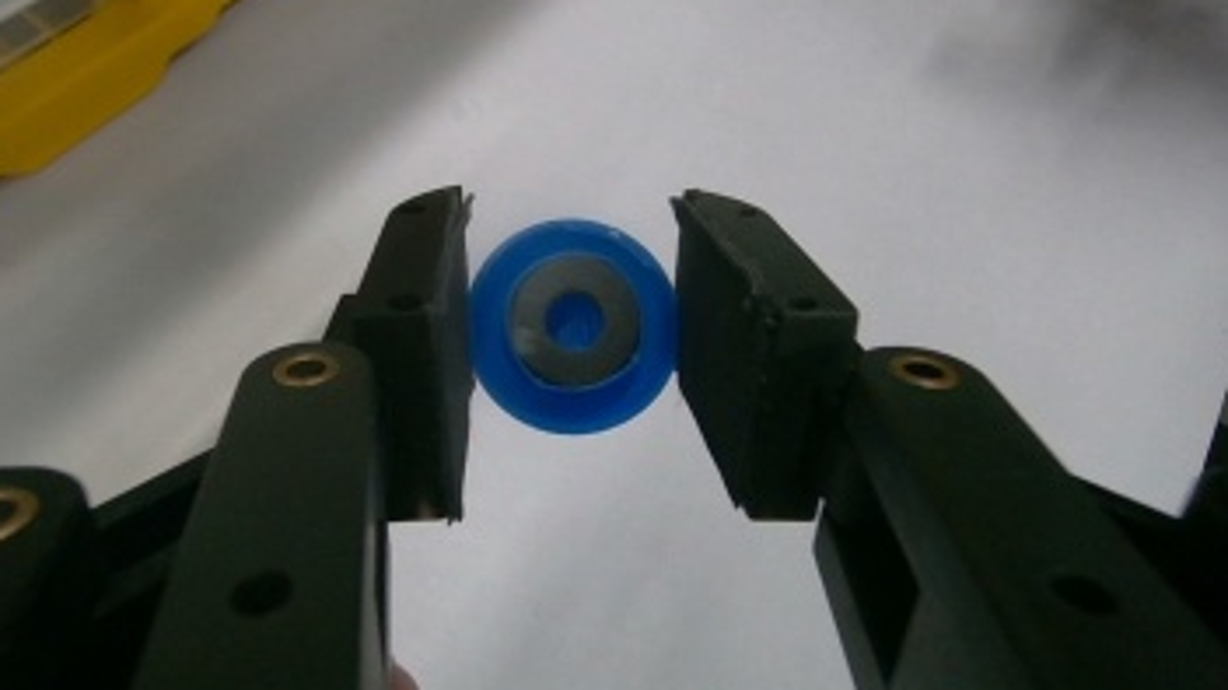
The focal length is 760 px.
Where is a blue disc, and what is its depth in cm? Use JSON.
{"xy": [572, 288], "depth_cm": 11.1}
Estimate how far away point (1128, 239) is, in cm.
28.4
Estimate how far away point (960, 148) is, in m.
0.291
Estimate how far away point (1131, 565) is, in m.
0.056
